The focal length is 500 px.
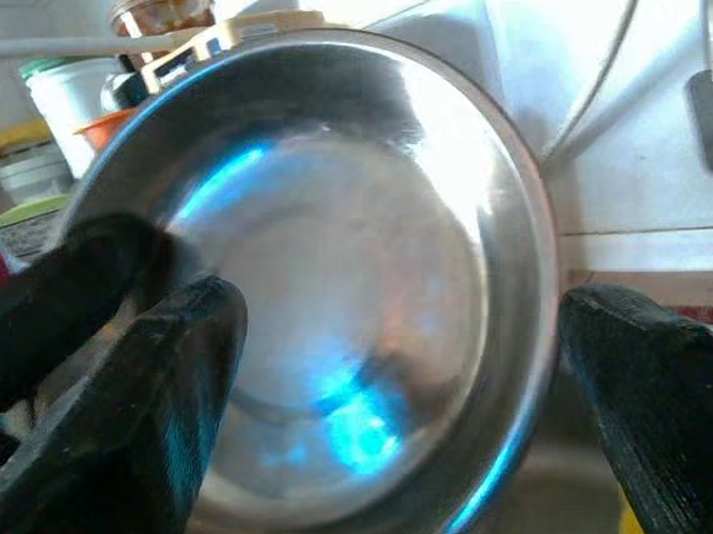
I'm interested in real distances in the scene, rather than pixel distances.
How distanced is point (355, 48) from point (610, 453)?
12.5cm

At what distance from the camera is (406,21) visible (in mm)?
462

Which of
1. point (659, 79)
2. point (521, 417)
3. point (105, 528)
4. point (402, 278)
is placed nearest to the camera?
point (105, 528)

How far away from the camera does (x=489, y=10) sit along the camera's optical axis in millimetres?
415

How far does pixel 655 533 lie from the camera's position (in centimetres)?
7.2

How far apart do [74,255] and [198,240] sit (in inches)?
1.64

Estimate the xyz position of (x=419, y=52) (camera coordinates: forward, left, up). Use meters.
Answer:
(0.142, -0.018, 0.062)

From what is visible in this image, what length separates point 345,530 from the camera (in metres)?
0.141

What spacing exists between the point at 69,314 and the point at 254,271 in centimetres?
6.0

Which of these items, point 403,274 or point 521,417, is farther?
point 403,274

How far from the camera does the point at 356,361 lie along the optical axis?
0.538ft

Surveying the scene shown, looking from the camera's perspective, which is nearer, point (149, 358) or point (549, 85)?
point (149, 358)

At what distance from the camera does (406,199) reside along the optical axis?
167 mm

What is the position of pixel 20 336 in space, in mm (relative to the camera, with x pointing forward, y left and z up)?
(144, 98, -20)

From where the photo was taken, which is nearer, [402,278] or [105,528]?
[105,528]

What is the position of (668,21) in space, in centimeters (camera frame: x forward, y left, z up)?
(34.1, -21.7, 17.1)

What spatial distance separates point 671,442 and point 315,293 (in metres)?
0.121

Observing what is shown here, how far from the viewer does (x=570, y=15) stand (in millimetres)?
378

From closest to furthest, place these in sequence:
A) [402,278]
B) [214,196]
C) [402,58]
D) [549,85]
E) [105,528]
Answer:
1. [105,528]
2. [402,58]
3. [402,278]
4. [214,196]
5. [549,85]

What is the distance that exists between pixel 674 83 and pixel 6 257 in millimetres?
589

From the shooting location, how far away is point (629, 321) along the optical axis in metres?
0.077

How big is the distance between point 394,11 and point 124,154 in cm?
37.3

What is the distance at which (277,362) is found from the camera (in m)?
0.168
